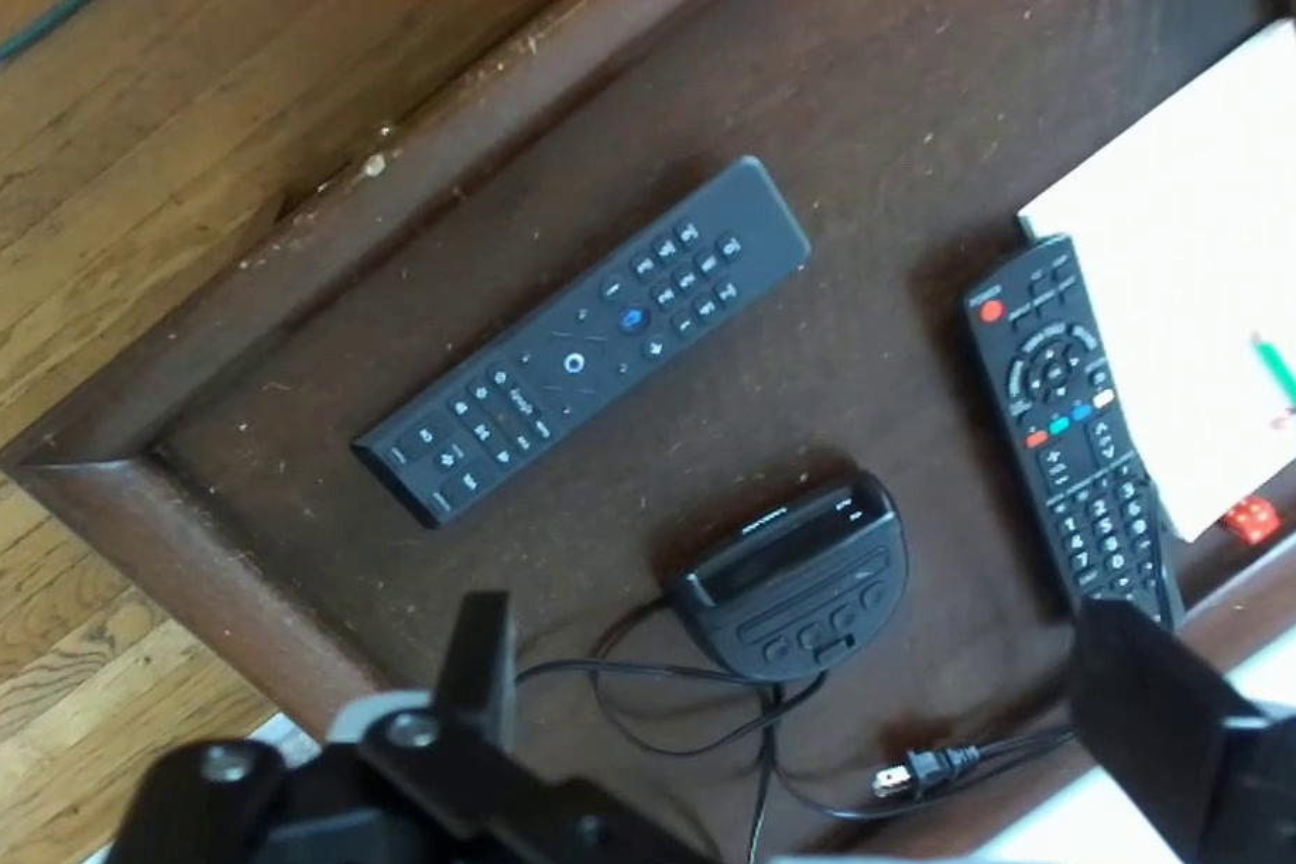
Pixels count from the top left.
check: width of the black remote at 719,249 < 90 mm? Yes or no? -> Yes
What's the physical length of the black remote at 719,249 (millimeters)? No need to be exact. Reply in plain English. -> I'd put the black remote at 719,249 at 175 mm.
